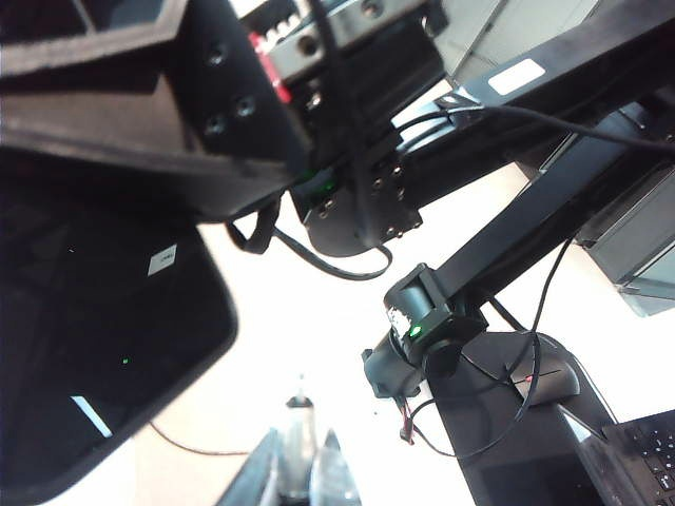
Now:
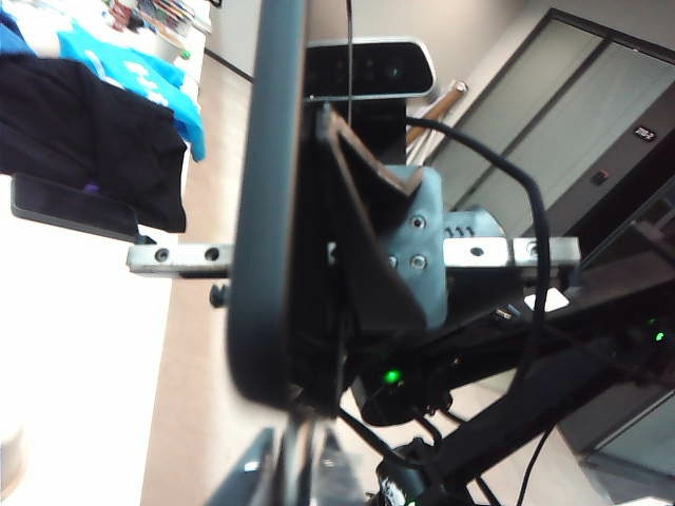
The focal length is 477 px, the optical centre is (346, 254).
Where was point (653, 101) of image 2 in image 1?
out of view
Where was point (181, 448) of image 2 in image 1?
hidden
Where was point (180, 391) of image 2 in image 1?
hidden
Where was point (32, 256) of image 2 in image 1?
out of view
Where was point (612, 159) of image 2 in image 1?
out of view
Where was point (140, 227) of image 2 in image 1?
hidden
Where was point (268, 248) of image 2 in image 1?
moved
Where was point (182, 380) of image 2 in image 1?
hidden
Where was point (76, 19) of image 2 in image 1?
out of view
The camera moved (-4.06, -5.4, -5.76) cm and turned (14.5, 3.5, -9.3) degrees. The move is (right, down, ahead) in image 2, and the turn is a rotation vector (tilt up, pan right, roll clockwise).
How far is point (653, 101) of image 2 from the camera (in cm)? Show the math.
Match in image 1: out of view, so can't triangulate
Depth ≈ 323.6 cm
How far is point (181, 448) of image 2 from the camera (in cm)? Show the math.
Match in image 1: hidden, so can't triangulate
Depth ≈ 131.0 cm
